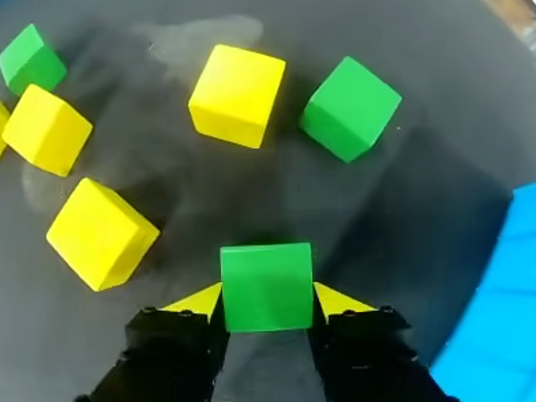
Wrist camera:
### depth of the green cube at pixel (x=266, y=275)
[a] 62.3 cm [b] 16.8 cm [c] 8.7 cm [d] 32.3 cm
c

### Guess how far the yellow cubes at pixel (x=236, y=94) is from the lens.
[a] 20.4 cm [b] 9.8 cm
b

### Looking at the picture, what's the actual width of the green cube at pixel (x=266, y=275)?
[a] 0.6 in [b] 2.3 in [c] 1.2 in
c

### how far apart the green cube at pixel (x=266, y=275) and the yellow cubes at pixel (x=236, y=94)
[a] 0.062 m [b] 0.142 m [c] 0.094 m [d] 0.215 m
a

